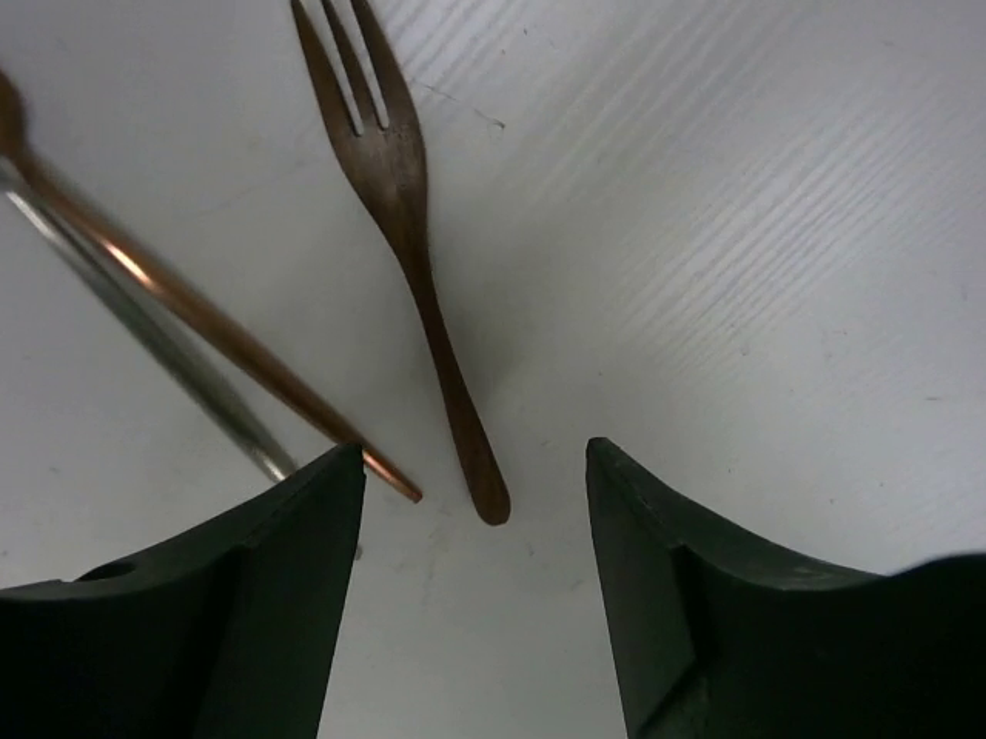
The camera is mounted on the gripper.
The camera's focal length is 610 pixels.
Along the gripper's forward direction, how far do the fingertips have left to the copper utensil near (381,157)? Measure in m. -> 0.065 m
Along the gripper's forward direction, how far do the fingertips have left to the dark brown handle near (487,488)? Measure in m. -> 0.021 m
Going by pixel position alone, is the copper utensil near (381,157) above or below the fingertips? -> Above
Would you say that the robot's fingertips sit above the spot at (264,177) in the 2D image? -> No
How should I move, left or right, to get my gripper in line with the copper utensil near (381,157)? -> Left
